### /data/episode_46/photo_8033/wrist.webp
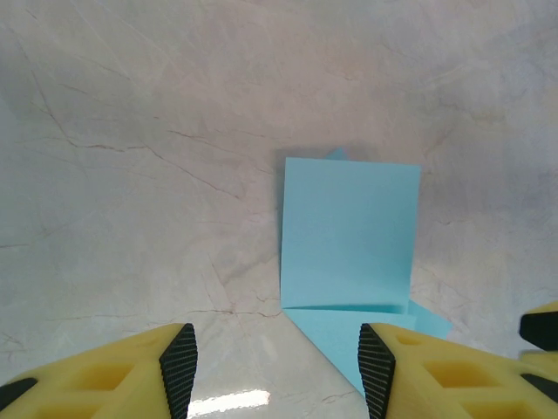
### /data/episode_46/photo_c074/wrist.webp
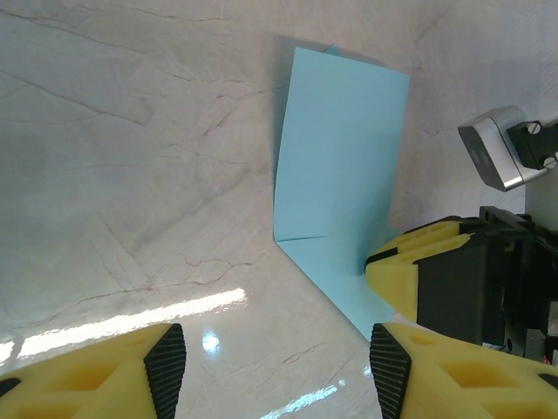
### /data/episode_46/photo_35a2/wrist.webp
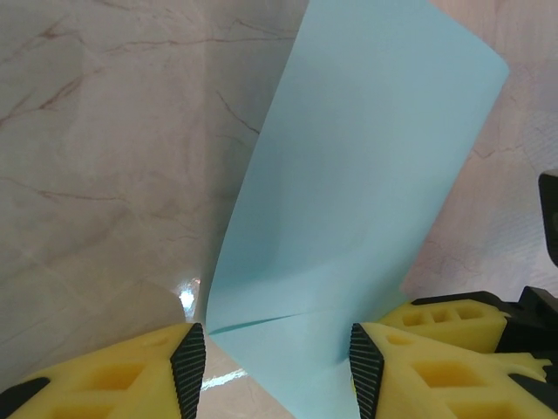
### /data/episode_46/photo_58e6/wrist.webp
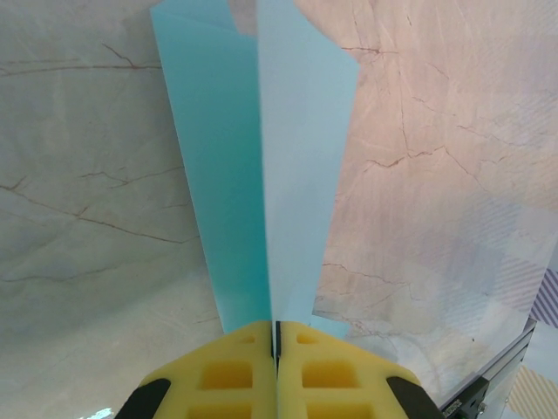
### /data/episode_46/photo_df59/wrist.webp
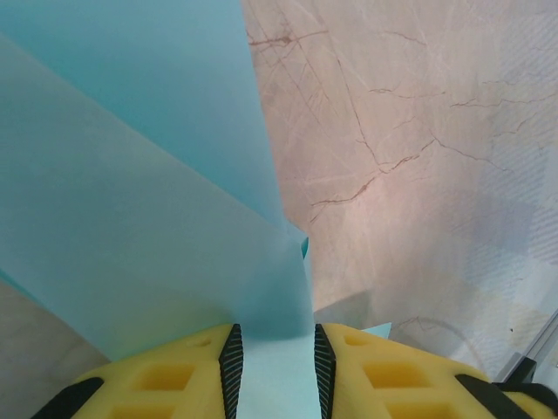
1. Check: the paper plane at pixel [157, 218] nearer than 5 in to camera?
yes
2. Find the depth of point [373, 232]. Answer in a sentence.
Point [373, 232] sits about 4.9 in away.
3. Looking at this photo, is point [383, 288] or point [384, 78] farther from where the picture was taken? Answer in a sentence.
Point [383, 288] is the farther one.
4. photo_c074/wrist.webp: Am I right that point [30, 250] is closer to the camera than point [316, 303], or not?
yes
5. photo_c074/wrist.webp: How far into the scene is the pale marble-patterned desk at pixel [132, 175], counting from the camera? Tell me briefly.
Close to 5.2 in.
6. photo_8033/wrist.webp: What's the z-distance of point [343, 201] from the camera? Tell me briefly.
Looks like 8.9 in.
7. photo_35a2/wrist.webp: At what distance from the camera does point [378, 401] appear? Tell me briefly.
About 2.8 in from the camera.
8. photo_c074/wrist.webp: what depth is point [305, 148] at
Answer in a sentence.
It's 7.4 in away.
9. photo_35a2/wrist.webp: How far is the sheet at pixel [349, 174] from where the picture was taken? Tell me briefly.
Somewhere near 4.6 in.
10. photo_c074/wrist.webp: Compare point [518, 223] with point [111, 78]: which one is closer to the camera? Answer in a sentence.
Point [111, 78] is closer.
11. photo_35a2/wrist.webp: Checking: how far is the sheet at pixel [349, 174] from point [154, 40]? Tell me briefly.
Estimated: 2.8 in.
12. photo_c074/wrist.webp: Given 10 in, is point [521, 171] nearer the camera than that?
yes
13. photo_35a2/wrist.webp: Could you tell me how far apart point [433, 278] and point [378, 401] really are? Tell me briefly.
Roughly 5.2 in.
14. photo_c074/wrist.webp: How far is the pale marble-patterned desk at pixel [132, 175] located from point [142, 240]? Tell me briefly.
Around 1.0 in, point to point.
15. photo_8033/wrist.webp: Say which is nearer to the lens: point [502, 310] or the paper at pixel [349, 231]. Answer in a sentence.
The paper at pixel [349, 231] is the nearer one.
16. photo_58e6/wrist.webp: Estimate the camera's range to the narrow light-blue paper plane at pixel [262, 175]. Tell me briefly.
Looks like 4.4 in.
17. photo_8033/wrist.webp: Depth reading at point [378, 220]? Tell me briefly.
9.2 in, roughly.
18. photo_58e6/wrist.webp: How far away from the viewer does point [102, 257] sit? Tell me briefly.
About 3.6 in from the camera.
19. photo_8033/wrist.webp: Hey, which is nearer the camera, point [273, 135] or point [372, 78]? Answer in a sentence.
Point [273, 135] is nearer.
